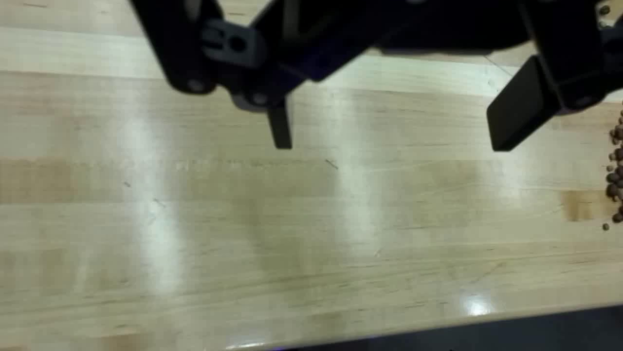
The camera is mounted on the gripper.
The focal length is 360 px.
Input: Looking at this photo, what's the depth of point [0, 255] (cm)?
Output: 16.3 cm
